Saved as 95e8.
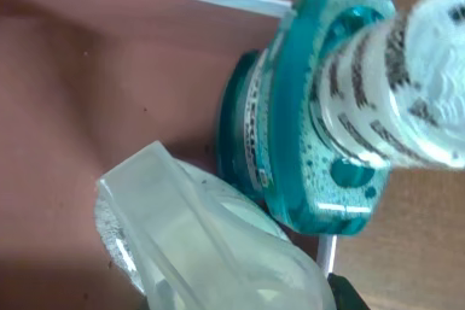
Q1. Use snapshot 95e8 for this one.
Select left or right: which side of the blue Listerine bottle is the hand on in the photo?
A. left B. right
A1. A.

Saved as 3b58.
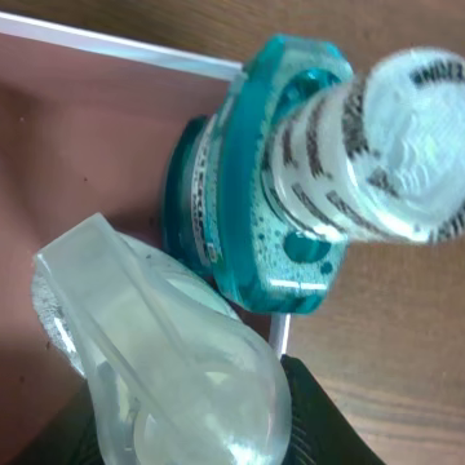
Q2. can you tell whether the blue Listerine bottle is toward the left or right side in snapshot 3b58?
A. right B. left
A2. A.

